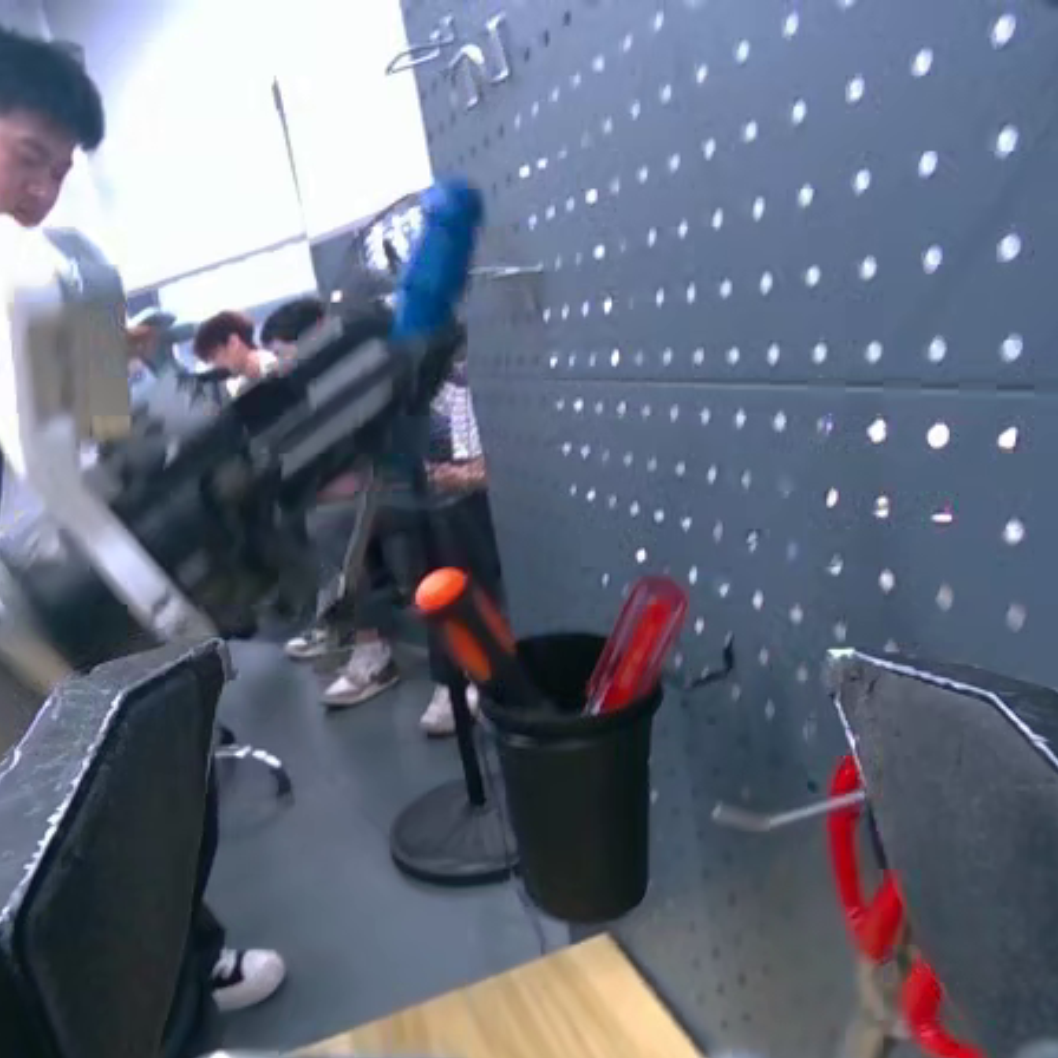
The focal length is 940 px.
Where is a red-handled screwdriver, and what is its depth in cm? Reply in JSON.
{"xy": [634, 645], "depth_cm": 37.5}
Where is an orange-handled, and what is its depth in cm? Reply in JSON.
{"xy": [468, 624], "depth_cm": 38.3}
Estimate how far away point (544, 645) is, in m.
0.409
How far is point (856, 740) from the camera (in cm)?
10.3
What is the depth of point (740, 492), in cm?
38.4
